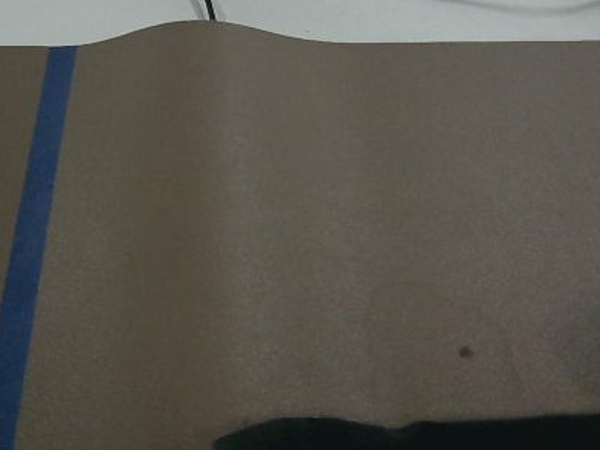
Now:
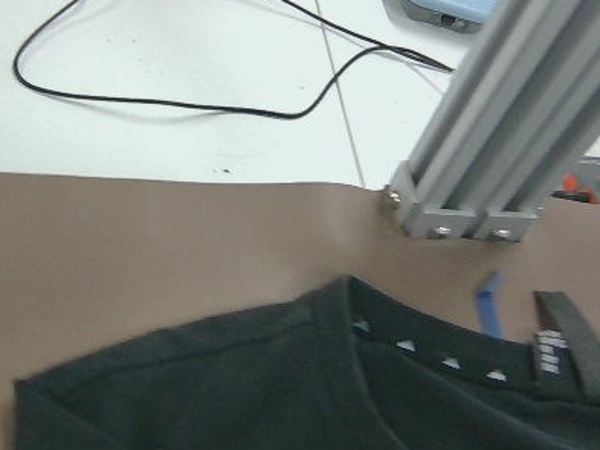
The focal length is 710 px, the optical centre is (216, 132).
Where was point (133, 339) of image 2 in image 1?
out of view
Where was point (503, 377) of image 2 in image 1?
out of view
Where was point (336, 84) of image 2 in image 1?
out of view
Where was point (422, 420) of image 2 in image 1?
out of view
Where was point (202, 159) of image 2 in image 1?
out of view
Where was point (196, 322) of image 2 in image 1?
out of view
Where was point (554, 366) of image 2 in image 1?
out of view
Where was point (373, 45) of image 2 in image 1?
out of view
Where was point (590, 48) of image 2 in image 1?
out of view
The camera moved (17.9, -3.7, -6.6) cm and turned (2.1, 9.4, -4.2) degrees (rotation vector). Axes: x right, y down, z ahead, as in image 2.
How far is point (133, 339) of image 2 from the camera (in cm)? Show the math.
Same point in image 1: out of view, so can't triangulate
Depth ~ 29.6 cm
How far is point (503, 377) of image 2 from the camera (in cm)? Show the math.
Same point in image 1: out of view, so can't triangulate
Depth ~ 31.5 cm
